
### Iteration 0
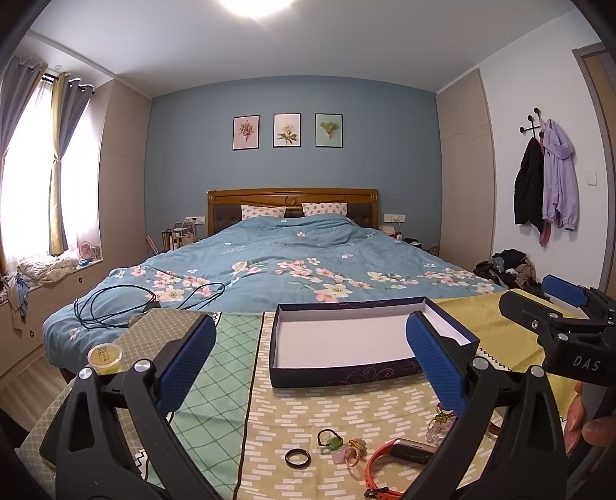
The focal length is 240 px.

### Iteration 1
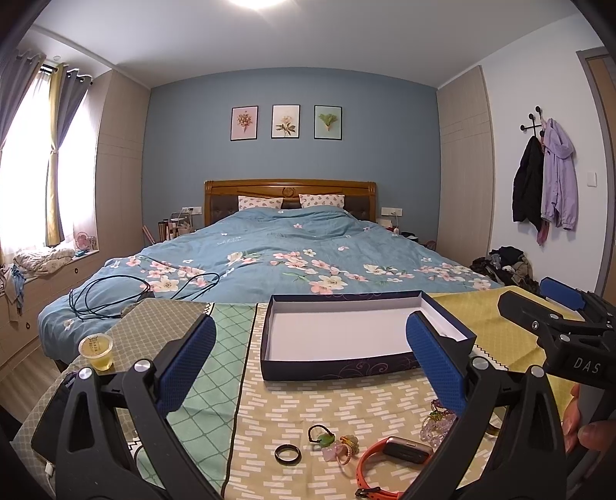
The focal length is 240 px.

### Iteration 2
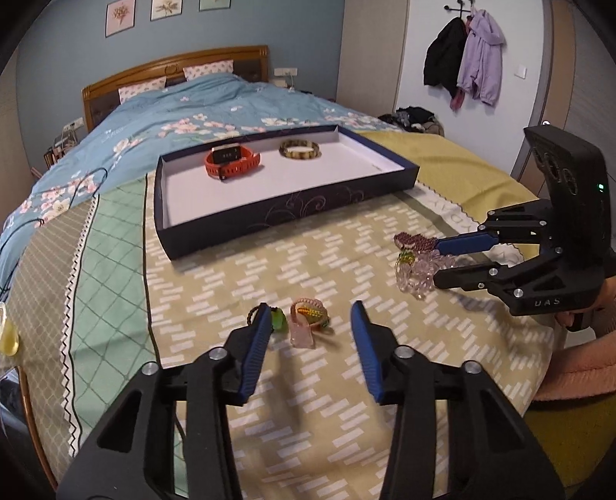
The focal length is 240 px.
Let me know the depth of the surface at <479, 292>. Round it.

roughly 0.17 m

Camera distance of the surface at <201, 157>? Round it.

roughly 0.29 m

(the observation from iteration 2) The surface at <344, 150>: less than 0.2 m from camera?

no

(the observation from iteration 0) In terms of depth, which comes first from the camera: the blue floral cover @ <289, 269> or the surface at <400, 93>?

the blue floral cover @ <289, 269>

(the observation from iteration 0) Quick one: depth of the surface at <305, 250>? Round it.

roughly 1.26 m

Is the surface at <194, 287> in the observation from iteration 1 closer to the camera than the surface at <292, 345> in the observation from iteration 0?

no

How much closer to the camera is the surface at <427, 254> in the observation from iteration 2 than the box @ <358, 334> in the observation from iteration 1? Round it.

0.15 m

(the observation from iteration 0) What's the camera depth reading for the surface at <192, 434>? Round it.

roughly 0.16 m

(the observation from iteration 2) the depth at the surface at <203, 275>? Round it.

roughly 0.17 m

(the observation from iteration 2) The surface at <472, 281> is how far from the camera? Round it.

roughly 0.14 m

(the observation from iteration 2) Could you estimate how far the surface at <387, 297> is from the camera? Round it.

roughly 0.16 m

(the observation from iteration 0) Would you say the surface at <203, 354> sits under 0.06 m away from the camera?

no

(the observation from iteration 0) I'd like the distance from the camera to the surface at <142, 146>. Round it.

roughly 2.16 m

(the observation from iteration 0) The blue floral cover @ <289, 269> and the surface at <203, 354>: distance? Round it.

roughly 0.78 m

